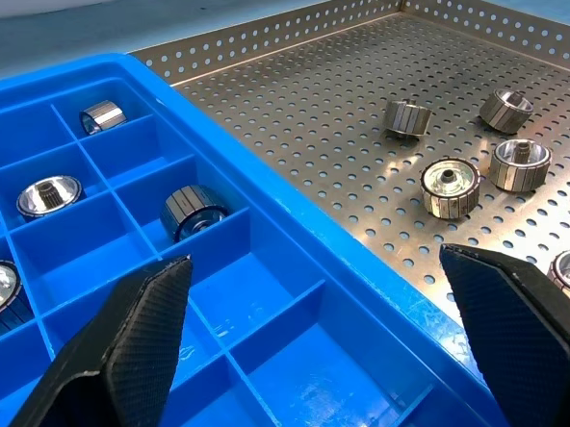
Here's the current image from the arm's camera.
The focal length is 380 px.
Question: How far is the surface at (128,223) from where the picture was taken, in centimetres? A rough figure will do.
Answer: Approximately 21 centimetres

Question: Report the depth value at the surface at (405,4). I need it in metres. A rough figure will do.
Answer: Approximately 0.53 metres

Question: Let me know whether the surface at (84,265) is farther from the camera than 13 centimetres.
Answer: Yes

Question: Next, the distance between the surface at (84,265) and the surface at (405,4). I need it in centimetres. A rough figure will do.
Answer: Approximately 54 centimetres

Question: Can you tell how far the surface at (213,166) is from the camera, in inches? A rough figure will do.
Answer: Approximately 9 inches

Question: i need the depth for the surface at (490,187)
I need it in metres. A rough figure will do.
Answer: Approximately 0.28 metres

